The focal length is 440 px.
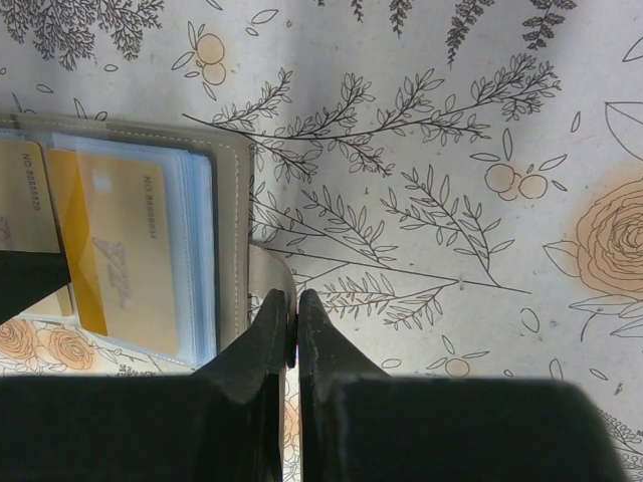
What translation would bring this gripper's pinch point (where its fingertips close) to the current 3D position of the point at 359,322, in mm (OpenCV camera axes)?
(25, 13, 27)

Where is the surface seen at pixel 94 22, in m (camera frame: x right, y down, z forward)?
(-0.081, -0.078, 0.150)

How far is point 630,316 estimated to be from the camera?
15.2cm

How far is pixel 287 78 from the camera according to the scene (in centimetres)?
14.4

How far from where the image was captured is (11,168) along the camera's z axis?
0.556ft

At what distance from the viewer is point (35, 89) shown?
165mm

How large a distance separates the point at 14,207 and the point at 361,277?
0.149 m

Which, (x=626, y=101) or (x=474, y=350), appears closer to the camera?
(x=626, y=101)

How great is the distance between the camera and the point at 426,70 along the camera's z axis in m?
0.135

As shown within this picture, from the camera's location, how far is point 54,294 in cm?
19.6

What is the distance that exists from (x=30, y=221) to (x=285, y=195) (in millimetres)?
113

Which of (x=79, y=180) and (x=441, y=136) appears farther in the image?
(x=79, y=180)

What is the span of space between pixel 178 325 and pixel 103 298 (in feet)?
0.121

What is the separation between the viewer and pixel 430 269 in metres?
0.160

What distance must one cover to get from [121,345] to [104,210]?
0.230ft

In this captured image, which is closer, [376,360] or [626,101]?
[626,101]

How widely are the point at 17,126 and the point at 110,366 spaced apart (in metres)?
0.123

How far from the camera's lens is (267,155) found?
15.6 cm

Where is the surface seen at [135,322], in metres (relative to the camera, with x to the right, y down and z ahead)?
(-0.084, 0.037, 0.189)

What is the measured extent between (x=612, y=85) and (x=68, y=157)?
18.5 cm

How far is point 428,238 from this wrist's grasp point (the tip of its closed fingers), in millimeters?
52

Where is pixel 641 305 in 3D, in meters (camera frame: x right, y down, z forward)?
(0.106, 0.022, 0.150)

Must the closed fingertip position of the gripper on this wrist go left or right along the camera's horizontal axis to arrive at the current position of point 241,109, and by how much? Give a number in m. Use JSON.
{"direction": "left", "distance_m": 0.018}

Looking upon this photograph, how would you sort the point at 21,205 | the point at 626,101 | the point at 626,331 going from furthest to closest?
1. the point at 21,205
2. the point at 626,331
3. the point at 626,101

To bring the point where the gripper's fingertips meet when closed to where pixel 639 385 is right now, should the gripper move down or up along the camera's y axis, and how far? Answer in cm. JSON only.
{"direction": "down", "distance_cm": 3.2}

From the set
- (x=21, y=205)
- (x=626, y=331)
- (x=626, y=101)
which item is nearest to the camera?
(x=626, y=101)

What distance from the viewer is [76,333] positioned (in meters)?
0.214
